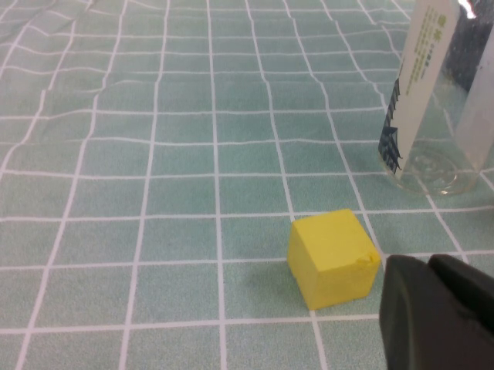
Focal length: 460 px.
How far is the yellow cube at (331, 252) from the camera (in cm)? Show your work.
Actual size ≈ 4.8 cm
Edge pixels: (321, 214), (345, 301)
Size in the image = sqrt((345 - 321)^2 + (301 - 214)^2) = 90 px
Distance = focal length * actual size / size in the image = 460 * 4.8 / 90 = 24.5 cm
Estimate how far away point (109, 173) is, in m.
0.32
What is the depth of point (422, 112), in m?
0.28
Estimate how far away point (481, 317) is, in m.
0.08
